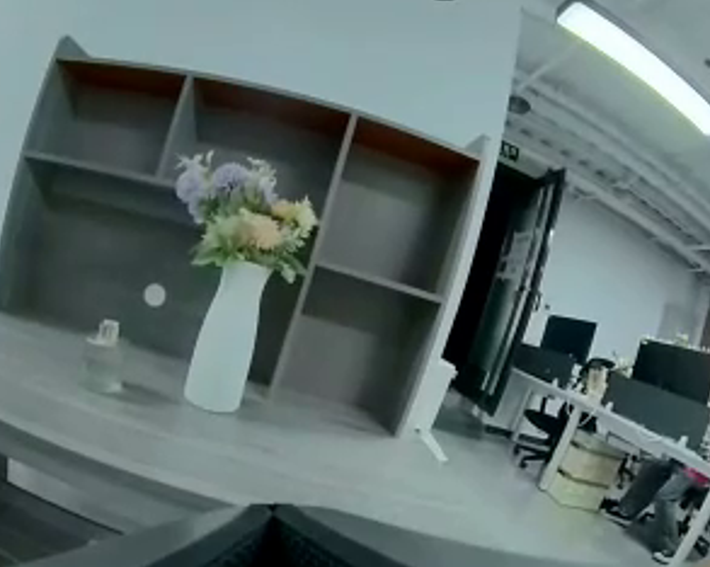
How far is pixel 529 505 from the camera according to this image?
212.7 centimetres

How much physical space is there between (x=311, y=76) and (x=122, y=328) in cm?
68.5

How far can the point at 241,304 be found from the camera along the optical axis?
518 millimetres

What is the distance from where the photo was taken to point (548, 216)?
10.256 feet

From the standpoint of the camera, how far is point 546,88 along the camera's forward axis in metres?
2.367

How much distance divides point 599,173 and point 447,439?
2.945m

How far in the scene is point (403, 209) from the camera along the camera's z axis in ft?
2.560

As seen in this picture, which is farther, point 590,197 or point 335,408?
point 590,197

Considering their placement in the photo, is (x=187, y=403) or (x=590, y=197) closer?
(x=187, y=403)

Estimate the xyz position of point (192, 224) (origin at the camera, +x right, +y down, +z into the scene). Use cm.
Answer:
(-32.9, -12.9, 70.4)

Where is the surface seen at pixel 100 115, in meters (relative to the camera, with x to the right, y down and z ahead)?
(-0.533, -0.390, 0.651)

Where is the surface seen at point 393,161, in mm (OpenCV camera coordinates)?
(85, -256, 773)

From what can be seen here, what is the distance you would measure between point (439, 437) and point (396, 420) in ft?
8.176

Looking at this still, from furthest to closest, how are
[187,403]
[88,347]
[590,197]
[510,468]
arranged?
1. [590,197]
2. [510,468]
3. [187,403]
4. [88,347]

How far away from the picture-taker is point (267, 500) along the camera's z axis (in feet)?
1.097

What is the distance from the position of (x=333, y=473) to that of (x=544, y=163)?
3476 millimetres

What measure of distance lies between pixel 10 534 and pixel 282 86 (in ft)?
3.915

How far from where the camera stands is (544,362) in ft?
9.572

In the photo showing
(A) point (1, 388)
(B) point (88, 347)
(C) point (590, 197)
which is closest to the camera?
(A) point (1, 388)

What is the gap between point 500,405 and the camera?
337.6cm

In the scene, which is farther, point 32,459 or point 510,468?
point 510,468

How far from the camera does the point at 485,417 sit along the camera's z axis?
340.2 cm

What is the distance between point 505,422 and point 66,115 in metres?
3.880
